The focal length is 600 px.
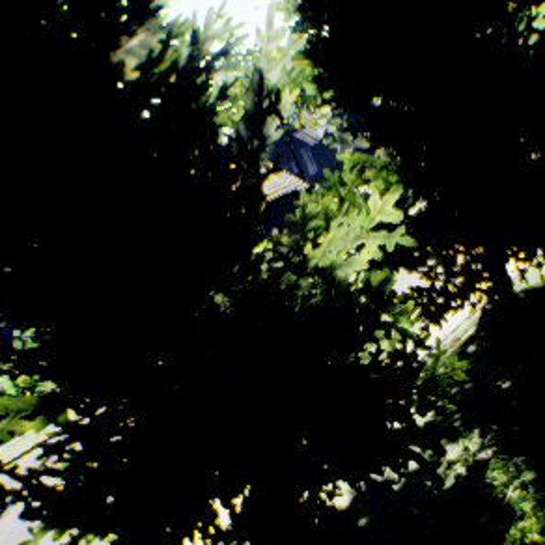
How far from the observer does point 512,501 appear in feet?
15.1

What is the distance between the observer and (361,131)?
32.3ft

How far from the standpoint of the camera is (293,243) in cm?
650

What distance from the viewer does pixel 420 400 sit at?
589 centimetres

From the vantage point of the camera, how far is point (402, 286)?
17.5 meters

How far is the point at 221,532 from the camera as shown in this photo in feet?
18.6
